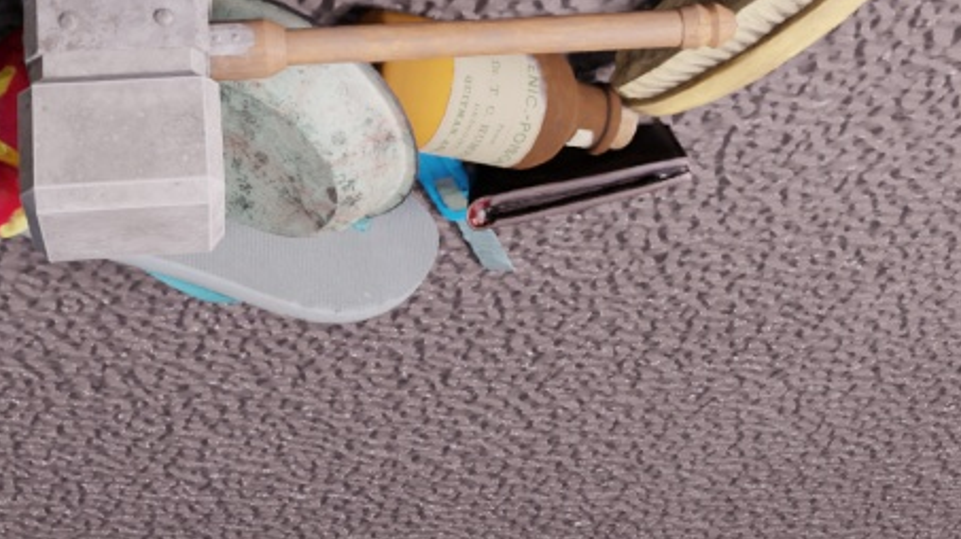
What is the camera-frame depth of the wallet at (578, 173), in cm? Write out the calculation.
Opposite edges: (468, 201), (685, 148)
True size across the view ≈ 12.1 cm
Size in pixels = sqrt((685 - 468)^2 + (201 - 148)^2) = 223 px
Focal length ≈ 1950 px
Distance = focal length * true size / size in pixels = 1950 * 12.1 / 223 = 105.8 cm
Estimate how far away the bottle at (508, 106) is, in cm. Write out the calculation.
Opposite edges: (406, 120), (637, 114)
True size across the view ≈ 11.9 cm
Size in pixels = sqrt((637 - 406)^2 + (120 - 114)^2) = 231 px
Distance = focal length * true size / size in pixels = 1950 * 11.9 / 231 = 100.5 cm
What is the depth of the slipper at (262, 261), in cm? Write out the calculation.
Opposite edges: (128, 264), (436, 217)
True size across the view ≈ 16.8 cm
Size in pixels = sqrt((436 - 128)^2 + (264 - 217)^2) = 312 px
Distance = focal length * true size / size in pixels = 1950 * 16.8 / 312 = 105.0 cm
